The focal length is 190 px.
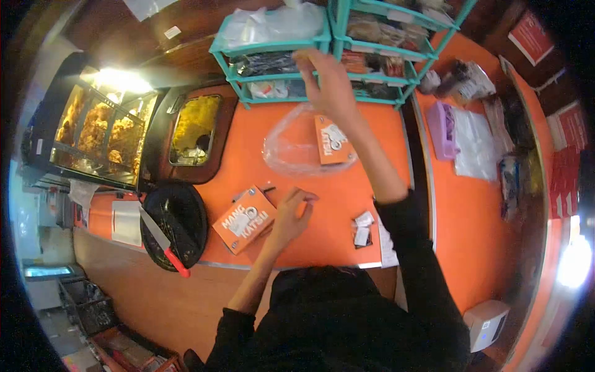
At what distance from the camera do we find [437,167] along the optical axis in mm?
516

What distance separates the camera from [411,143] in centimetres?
109.8

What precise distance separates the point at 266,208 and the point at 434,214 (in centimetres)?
53.0

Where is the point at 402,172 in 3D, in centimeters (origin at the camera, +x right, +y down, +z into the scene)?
(37.7, -7.3, 63.2)

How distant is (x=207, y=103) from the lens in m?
0.628

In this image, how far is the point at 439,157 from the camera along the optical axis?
0.510 metres

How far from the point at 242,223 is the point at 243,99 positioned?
430 mm

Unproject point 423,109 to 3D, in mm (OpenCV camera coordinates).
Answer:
(444, -301, 538)

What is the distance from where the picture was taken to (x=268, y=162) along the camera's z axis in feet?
1.952

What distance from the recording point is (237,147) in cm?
66.5

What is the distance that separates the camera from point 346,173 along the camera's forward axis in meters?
0.605

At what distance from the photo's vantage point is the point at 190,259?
1.804ft

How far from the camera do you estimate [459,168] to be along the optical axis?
0.513m

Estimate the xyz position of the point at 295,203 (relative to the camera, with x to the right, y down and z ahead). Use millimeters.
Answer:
(-13, 24, 411)
